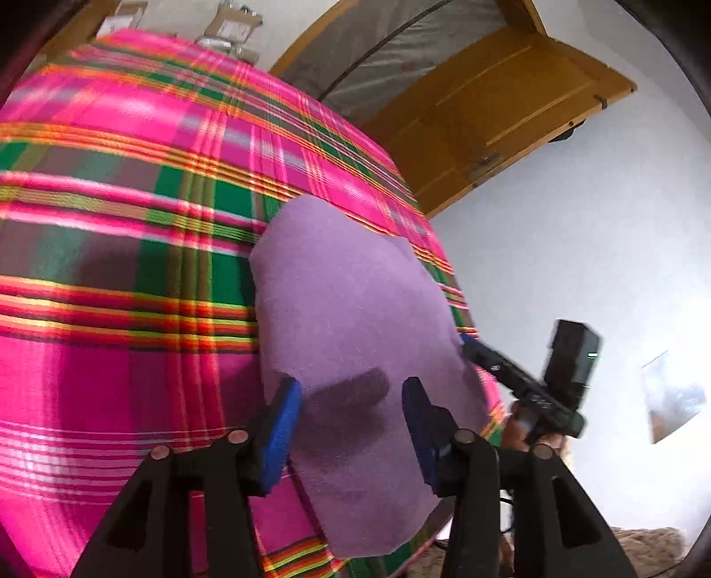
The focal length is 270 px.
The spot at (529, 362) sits 103 cm from the camera.
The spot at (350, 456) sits 13 cm from the camera.
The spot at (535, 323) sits 103 cm from the camera.
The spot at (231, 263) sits 16 cm from the camera.
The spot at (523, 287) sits 108 cm from the camera.
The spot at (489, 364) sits 23 cm from the camera.
